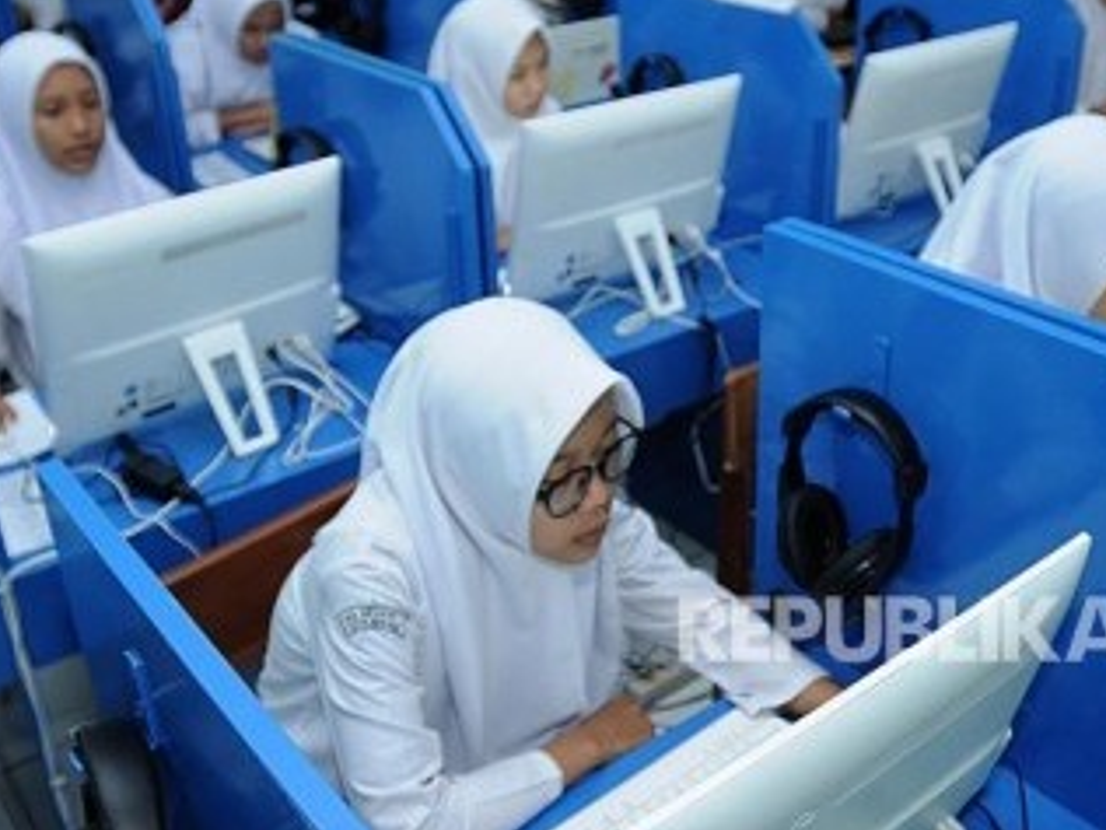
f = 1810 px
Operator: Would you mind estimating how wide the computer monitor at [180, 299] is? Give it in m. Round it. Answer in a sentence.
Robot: The real width of the computer monitor at [180, 299] is roughly 0.4m.
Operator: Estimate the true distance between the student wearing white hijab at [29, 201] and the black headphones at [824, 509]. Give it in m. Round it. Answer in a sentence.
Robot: As the crow flies, the student wearing white hijab at [29, 201] to the black headphones at [824, 509] is 1.4m.
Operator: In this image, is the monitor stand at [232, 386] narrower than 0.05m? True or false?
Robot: false
